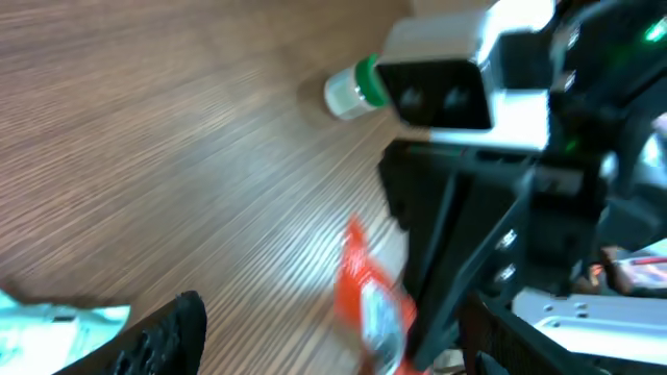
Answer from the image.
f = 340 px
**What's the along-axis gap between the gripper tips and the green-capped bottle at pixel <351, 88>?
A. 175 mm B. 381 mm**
B

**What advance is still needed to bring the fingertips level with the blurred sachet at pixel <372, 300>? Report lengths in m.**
0.005 m

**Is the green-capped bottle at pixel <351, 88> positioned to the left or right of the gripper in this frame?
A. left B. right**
B

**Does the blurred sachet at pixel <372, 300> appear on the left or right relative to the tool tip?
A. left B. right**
B

